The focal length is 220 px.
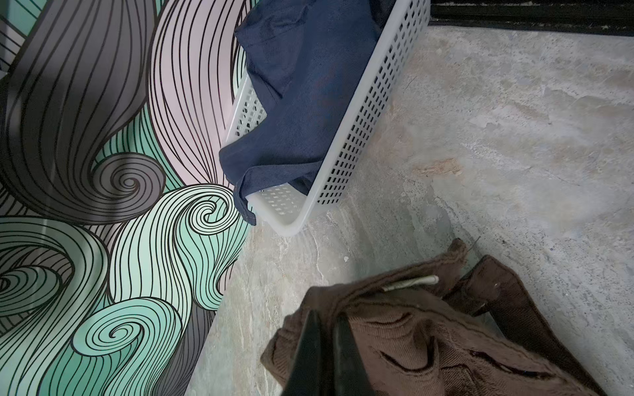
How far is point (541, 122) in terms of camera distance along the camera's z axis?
0.210 m

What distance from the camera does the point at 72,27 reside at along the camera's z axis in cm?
25.1

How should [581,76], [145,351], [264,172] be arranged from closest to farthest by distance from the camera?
[581,76], [264,172], [145,351]

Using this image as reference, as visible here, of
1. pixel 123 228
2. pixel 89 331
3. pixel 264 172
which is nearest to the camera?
pixel 264 172

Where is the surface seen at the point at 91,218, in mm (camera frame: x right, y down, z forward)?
(-366, 34, 347)

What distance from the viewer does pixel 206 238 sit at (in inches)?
19.46

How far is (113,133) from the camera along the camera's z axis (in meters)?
0.317

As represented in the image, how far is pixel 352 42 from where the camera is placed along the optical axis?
0.834 feet

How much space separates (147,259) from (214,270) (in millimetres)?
145

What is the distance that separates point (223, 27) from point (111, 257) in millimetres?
411

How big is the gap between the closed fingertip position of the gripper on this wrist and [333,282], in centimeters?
26.2

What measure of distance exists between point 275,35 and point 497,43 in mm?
286

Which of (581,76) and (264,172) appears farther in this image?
(264,172)

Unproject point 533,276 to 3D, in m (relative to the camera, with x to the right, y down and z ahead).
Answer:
(0.189, 0.070, 0.202)

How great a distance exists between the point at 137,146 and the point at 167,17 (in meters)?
0.176

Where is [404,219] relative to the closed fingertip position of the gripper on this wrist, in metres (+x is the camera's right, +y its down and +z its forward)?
(0.101, -0.021, 0.190)

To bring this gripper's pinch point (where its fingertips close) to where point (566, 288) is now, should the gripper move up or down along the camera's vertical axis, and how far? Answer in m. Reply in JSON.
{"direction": "down", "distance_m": 0.024}

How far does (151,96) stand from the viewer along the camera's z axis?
0.324 meters

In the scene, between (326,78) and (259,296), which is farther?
(259,296)

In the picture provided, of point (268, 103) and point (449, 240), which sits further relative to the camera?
point (268, 103)

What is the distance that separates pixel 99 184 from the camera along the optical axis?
33.4cm

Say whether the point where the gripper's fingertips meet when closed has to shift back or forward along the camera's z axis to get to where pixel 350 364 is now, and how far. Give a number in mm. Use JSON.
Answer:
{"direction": "back", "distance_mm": 30}

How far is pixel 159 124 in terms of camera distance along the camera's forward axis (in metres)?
0.347

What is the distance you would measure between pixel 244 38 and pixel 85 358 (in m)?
0.646

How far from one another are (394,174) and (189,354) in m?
0.730

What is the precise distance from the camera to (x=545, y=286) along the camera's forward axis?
0.645 ft

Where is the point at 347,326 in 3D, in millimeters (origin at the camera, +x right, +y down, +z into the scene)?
(8, 46, 83)
